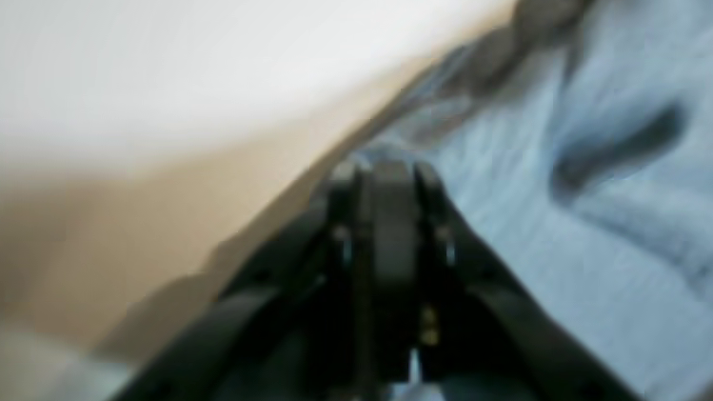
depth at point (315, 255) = 9.3 cm.
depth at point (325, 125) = 21.2 cm.
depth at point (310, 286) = 8.6 cm.
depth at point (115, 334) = 18.3 cm.
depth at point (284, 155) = 20.6 cm.
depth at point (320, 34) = 21.8 cm.
